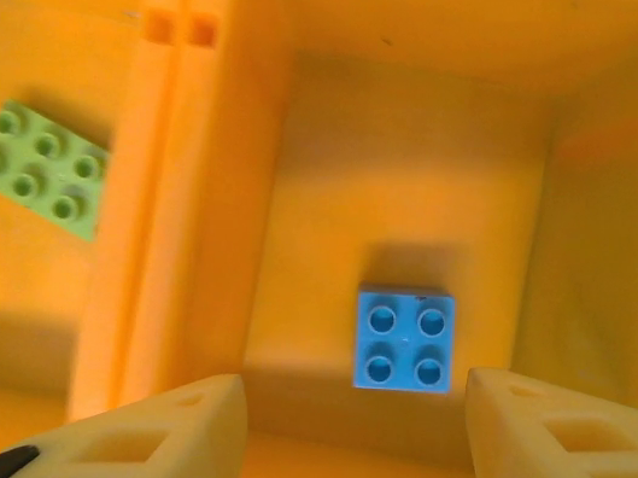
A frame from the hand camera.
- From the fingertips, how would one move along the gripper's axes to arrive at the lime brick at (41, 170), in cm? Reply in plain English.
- 11 centimeters to the left, 2 centimeters up and 9 centimeters forward in the gripper frame.
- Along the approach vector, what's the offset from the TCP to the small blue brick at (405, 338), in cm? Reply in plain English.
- 5 centimeters more.
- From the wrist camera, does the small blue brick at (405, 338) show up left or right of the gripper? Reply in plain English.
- Pretty sure it's right.
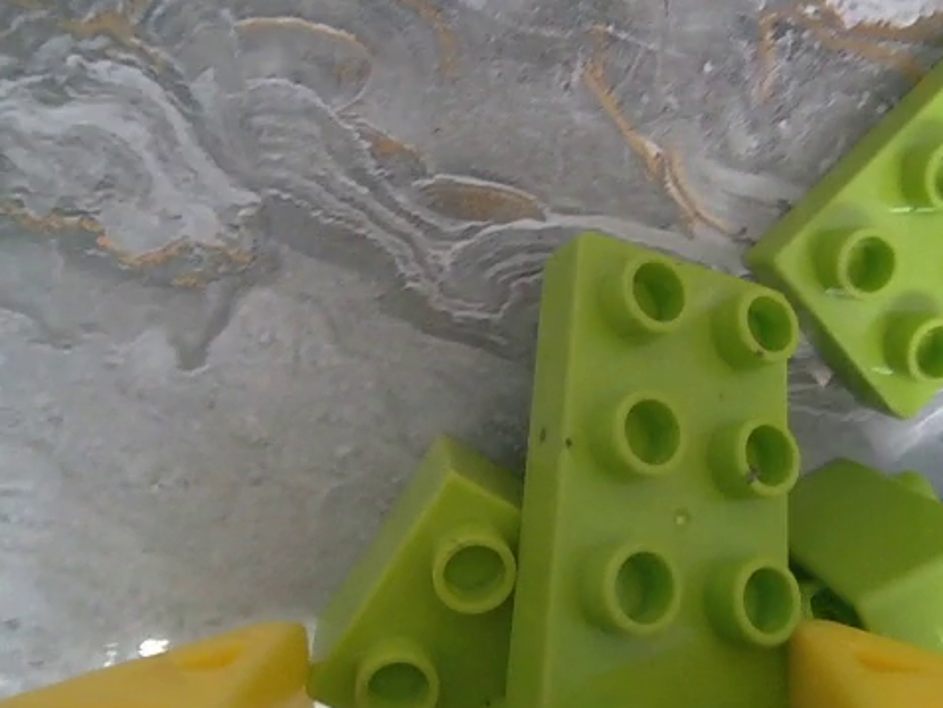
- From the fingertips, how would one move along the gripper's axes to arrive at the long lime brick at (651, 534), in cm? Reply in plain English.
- 1 centimeter to the right, 2 centimeters up and 0 centimeters forward in the gripper frame.
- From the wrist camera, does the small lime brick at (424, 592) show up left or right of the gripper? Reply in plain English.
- Pretty sure it's left.
